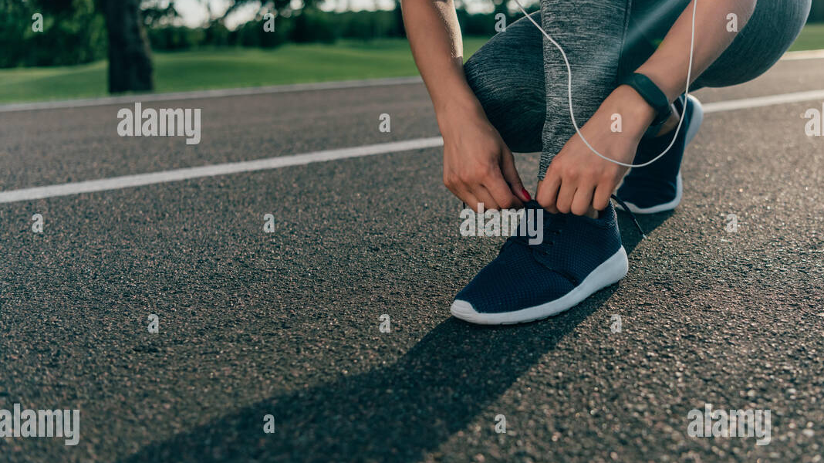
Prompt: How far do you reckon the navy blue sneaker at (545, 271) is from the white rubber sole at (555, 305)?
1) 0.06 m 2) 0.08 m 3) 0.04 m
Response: 3)

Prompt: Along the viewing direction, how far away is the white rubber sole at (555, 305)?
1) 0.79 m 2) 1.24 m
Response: 2)

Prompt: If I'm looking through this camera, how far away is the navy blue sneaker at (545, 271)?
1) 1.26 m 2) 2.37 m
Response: 1)

